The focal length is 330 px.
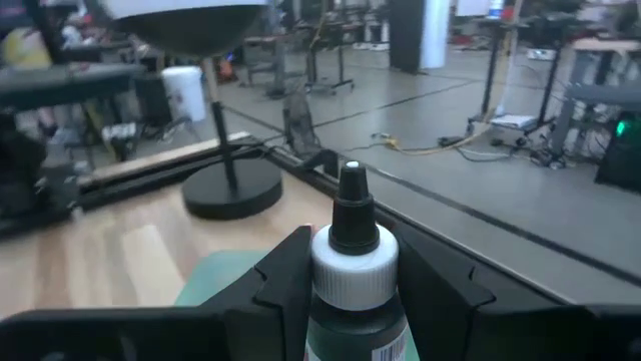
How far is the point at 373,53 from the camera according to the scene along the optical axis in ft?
17.612

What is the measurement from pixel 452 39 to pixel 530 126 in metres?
2.703

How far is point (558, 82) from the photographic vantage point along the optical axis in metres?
2.725

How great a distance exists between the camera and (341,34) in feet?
17.021

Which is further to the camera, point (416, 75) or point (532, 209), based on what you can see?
point (416, 75)

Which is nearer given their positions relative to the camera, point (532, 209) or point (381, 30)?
point (532, 209)

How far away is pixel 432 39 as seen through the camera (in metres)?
4.796

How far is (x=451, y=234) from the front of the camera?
1.766 m

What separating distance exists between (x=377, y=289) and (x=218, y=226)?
0.378 m

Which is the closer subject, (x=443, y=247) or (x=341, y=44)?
(x=443, y=247)

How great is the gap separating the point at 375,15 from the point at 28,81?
5.254 metres

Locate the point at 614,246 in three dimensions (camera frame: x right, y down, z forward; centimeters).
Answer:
(145.1, 31.6, 159.1)

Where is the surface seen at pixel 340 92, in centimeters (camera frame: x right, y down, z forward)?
(28.2, -132.7, 484.0)

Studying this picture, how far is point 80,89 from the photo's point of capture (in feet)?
2.716

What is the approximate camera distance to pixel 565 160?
2.443m

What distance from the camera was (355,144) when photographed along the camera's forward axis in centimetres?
298.7

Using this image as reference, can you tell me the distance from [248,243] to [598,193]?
2441 millimetres

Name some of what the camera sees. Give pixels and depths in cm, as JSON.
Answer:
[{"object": "dark green bottle", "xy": [353, 281], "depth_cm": 8.8}]
